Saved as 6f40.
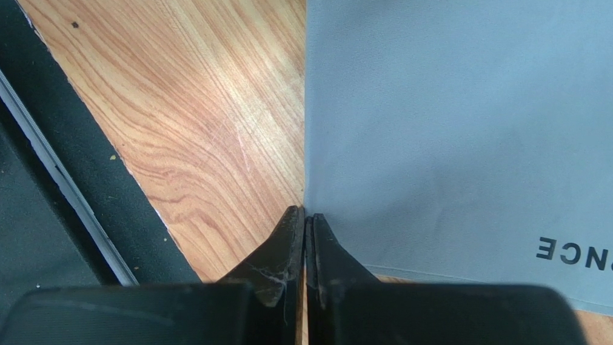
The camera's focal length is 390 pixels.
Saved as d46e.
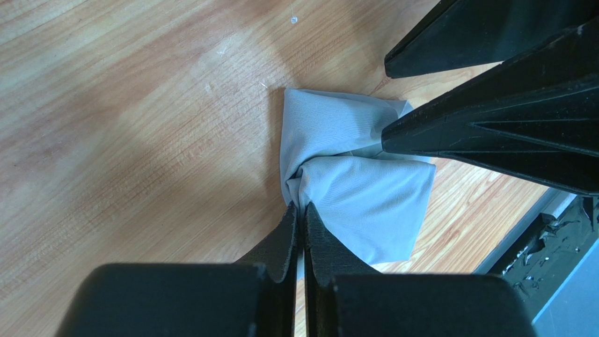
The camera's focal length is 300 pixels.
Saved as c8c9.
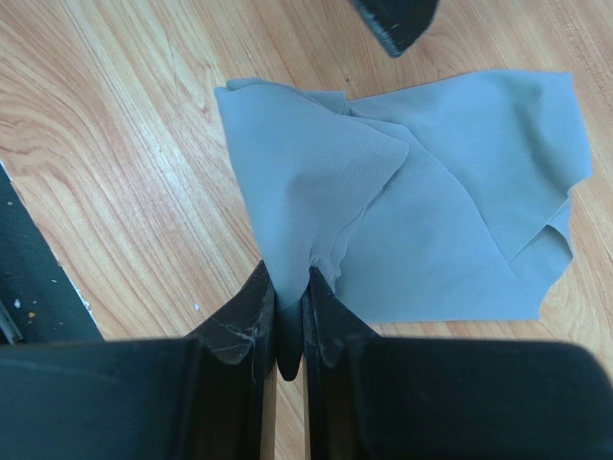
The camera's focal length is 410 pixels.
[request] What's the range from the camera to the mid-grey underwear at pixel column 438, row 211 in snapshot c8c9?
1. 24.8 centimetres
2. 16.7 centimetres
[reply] 2
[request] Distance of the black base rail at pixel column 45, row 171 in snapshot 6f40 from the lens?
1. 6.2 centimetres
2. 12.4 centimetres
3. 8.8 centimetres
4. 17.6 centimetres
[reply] 4
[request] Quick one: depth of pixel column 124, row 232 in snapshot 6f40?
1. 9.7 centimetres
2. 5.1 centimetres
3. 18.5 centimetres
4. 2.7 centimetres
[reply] 3
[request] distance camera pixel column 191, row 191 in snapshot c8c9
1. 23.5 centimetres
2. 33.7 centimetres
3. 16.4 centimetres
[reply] 3
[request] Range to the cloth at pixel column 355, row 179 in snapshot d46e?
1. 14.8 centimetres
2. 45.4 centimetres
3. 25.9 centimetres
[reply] 1
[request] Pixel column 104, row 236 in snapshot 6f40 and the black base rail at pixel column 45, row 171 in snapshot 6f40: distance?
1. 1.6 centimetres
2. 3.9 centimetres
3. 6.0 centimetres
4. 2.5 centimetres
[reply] 2
